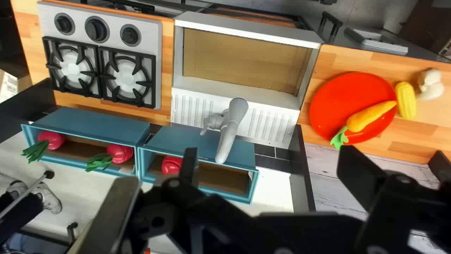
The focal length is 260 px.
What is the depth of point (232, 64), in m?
0.721
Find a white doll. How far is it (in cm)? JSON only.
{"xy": [431, 85], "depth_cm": 55.5}
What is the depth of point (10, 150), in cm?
199.2
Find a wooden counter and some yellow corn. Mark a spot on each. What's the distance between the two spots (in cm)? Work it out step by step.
Wooden counter: pixel (422, 131), depth ≈ 62.2 cm
Yellow corn: pixel (406, 100), depth ≈ 56.7 cm
Difference in the image plane ≈ 10.3 cm
Depth difference = 62.2 − 56.7 = 5.5 cm
Straight-line distance = √(difference in the image plane² + depth difference²) = √(10.3² + 5.5²) = 11.7 cm
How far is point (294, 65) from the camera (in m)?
0.694
